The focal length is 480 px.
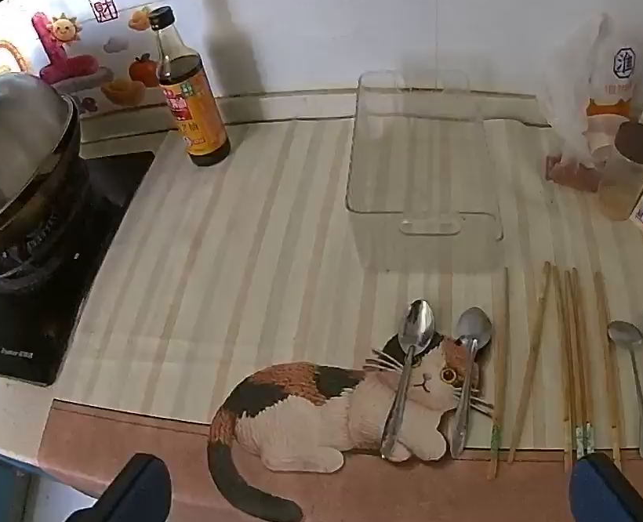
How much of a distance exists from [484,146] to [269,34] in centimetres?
33.7

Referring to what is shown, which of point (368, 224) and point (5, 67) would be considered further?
point (5, 67)

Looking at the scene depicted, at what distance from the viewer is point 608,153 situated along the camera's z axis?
49.9 cm

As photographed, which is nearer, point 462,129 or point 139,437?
point 139,437

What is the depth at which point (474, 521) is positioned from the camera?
35.8 cm

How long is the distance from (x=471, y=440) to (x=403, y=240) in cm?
20.3

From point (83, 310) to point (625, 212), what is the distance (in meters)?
0.70

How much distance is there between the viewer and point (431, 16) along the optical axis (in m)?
0.56

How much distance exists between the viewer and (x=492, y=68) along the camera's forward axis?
1.990 ft

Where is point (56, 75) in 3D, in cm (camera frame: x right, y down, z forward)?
(-46.1, -32.8, 69.8)

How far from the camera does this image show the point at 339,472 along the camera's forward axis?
15.99 inches

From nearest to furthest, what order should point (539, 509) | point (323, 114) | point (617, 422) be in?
point (539, 509) < point (617, 422) < point (323, 114)

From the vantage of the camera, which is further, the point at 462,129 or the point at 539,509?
the point at 462,129

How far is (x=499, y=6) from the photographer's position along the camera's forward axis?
0.53 meters

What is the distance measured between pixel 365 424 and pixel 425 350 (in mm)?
96

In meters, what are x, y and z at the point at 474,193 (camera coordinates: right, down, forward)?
(0.189, -0.087, 0.580)

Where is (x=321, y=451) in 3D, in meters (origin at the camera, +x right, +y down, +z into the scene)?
(-0.002, 0.175, 0.420)

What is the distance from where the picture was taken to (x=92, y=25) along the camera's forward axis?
618 mm

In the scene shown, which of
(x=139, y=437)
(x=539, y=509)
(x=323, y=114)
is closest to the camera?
(x=539, y=509)

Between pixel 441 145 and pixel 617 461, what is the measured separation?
458 millimetres

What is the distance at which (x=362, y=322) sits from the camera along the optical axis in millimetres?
496

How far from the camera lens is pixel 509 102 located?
634 millimetres

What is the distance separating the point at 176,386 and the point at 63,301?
228 mm
